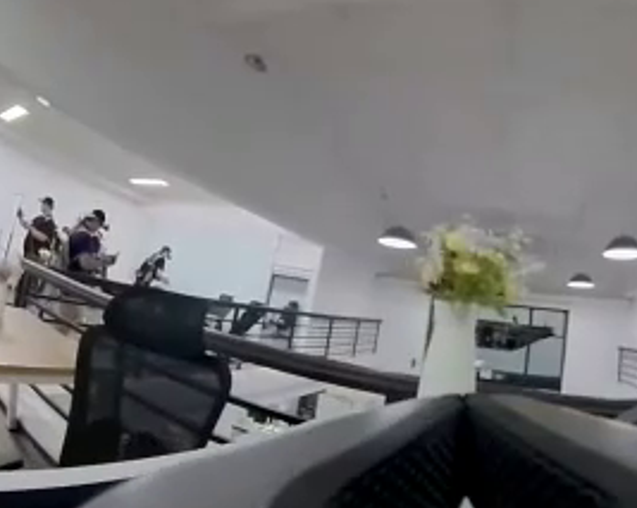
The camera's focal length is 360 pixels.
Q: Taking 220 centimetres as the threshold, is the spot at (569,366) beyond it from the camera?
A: yes
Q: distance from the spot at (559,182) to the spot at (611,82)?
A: about 157 centimetres
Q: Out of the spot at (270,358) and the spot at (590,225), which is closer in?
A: the spot at (270,358)
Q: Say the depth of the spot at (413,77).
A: about 289 centimetres
